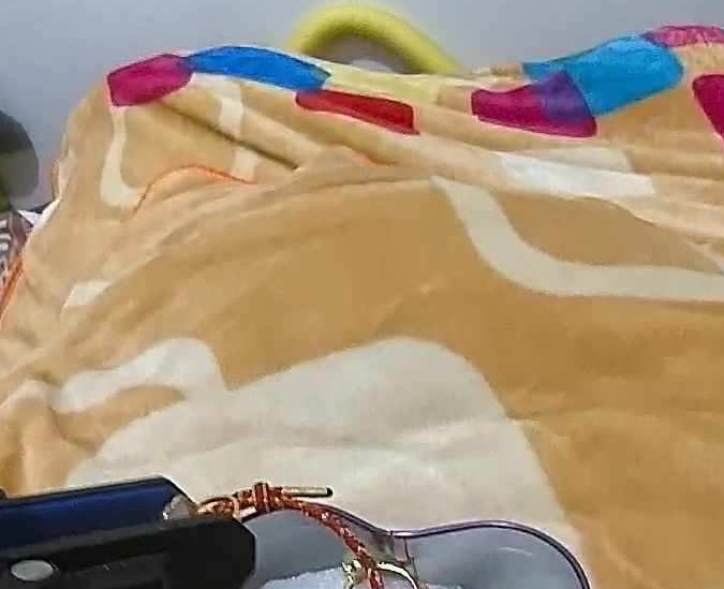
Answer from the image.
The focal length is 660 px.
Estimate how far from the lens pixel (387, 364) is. 9.3in
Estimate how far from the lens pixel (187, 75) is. 23.9in
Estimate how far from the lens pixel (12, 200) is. 68.0in
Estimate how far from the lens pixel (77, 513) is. 5.1in
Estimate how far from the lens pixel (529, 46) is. 49.3in
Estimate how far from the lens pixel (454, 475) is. 7.7in
